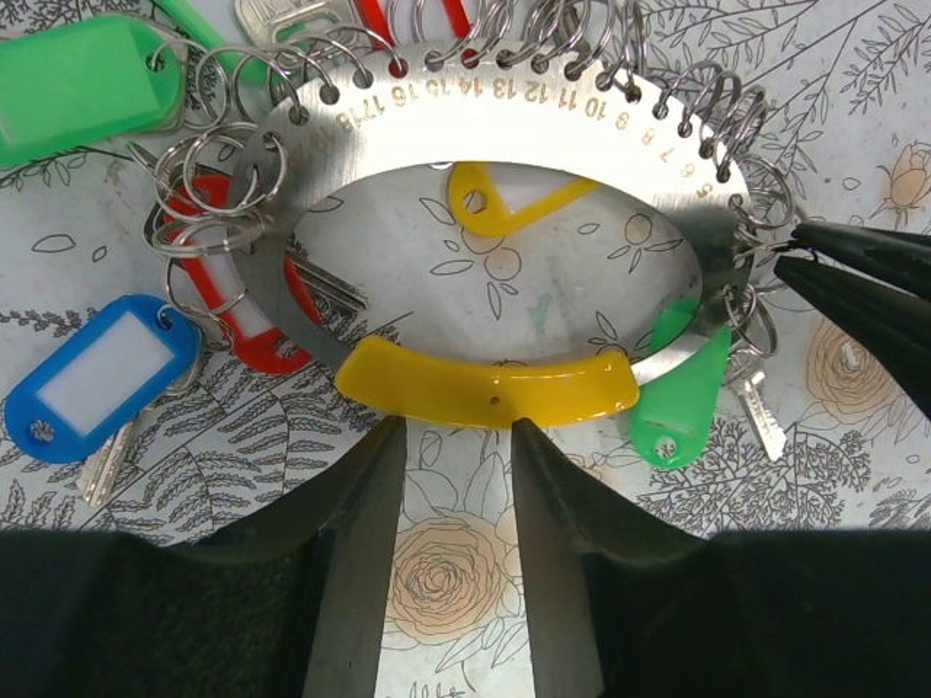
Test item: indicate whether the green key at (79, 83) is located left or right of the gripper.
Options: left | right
left
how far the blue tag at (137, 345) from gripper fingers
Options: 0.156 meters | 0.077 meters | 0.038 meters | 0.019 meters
0.077 meters
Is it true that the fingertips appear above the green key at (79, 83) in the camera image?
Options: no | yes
no
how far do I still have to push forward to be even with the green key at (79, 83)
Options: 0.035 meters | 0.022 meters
0.035 meters
